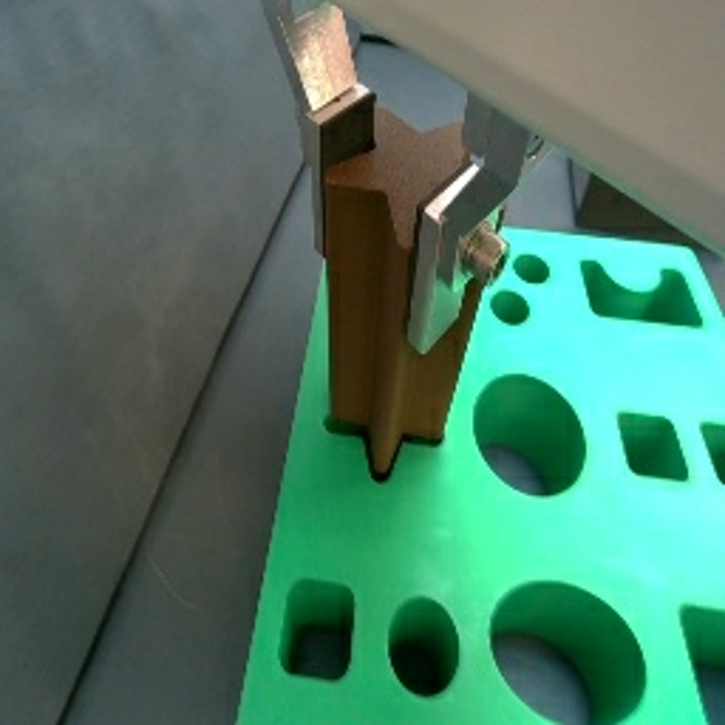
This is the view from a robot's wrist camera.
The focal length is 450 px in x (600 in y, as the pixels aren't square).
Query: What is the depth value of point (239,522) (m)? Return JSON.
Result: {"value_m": 0.240}
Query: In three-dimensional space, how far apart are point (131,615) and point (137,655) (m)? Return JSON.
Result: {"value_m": 0.015}
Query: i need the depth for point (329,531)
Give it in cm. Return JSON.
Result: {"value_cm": 18.4}
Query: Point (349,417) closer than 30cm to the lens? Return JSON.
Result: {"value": true}
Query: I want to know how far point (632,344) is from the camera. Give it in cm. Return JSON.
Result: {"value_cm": 23.4}
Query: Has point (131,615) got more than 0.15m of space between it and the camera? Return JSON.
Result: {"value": true}
